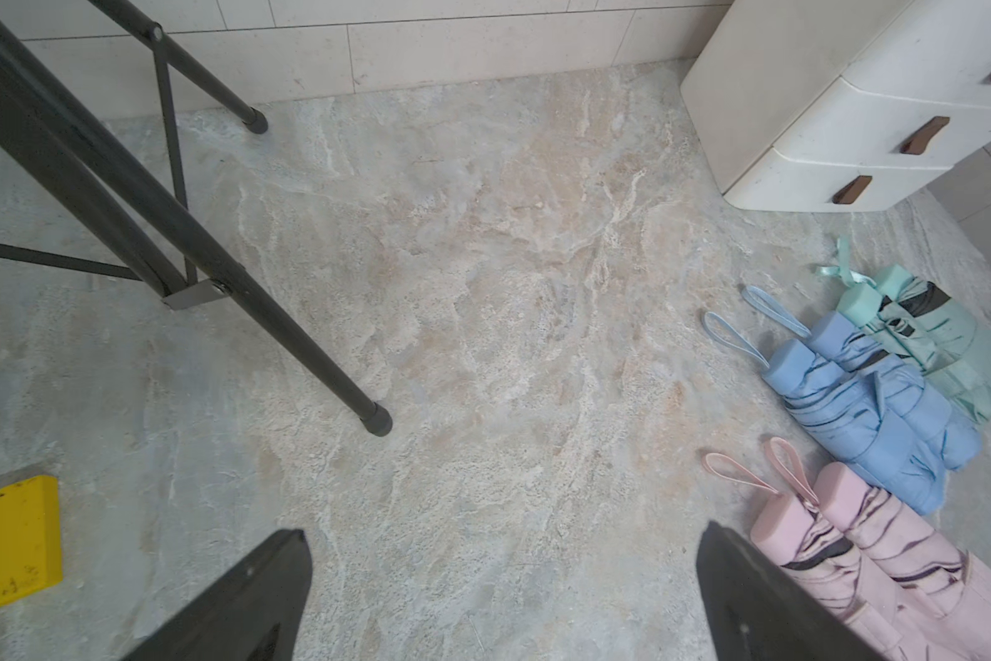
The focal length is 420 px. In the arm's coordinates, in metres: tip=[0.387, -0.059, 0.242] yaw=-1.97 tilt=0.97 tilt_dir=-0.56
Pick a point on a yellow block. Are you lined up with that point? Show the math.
Yellow block: pixel (19, 549)
Going straight down, the gripper lands at: (434, 540)
Error right in the image: about -0.236 m
Error up in the image: about -0.003 m
Image right, in the arm's axes = (cos(yaw), sin(yaw)) = (cos(-1.97), sin(-1.97)) = (-0.389, -0.921)
Image up, in the arm's axes = (-sin(yaw), cos(yaw)) = (0.921, -0.389)
Move = error right * image right + error up * image up = -0.236 * (-0.389, -0.921) + (-0.003) * (0.921, -0.389) = (0.089, 0.219) m
Goal = tip + move = (0.387, -0.059) + (0.089, 0.219) = (0.476, 0.160) m
Length of the move = sqrt(0.089^2 + 0.219^2) = 0.236 m
Lined up (within 0.02 m)? 0.236 >= 0.02, so no
